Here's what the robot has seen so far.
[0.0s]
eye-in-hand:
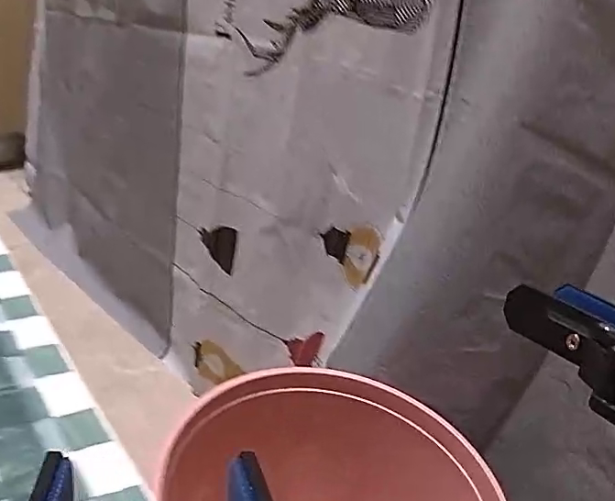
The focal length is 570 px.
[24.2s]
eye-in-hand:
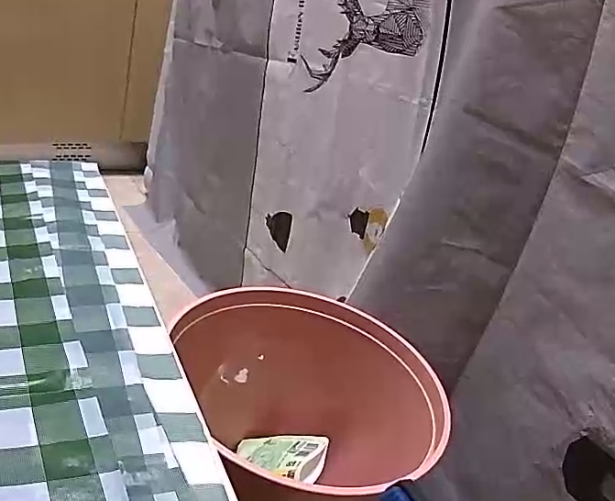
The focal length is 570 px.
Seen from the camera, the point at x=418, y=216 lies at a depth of 521 mm.
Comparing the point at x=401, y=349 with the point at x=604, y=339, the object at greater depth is the point at x=401, y=349.
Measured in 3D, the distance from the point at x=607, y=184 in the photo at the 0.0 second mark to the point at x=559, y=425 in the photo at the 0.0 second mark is 178 mm.
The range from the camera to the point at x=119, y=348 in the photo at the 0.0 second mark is 785 mm.
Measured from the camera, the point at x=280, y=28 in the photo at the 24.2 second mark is 763 mm away.
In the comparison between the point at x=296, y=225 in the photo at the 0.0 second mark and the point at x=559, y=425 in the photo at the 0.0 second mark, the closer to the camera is the point at x=559, y=425 in the photo at the 0.0 second mark.
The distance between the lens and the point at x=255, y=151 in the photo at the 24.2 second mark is 855 mm.
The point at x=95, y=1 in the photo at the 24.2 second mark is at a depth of 1179 mm.
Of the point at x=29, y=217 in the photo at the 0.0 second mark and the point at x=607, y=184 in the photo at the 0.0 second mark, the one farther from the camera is the point at x=29, y=217 in the photo at the 0.0 second mark.
